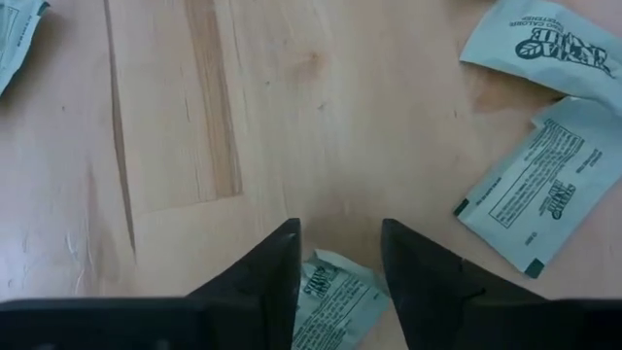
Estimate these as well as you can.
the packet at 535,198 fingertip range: 6.6 cm.
